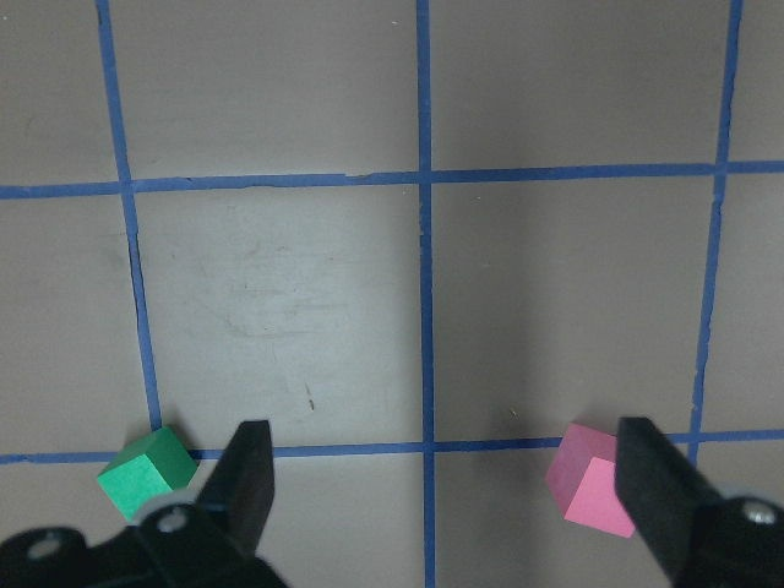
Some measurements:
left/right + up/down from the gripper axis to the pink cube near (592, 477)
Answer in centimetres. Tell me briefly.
The gripper should go 13.4cm to the right and 16.6cm down.
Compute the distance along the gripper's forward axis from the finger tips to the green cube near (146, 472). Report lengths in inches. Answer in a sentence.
Along where the gripper points, the separation between its tips and the green cube near (146, 472) is 10.6in.
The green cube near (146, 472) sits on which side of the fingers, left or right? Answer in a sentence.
The side of the gripper that the green cube near (146, 472) is on is the left.
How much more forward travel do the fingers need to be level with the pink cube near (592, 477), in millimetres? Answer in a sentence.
In the gripper's forward direction, the gap from the tips to the pink cube near (592, 477) measures 270mm.
